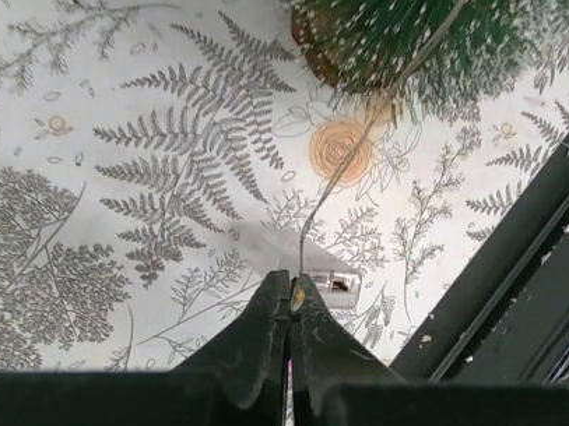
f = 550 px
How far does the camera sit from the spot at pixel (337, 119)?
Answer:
0.327 metres.
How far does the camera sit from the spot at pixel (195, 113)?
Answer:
0.307 metres.
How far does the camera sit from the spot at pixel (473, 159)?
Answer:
0.351 metres.
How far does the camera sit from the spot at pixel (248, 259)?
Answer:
0.318 metres.
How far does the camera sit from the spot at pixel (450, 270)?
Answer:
0.351 metres.
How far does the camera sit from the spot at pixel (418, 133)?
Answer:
0.341 metres.
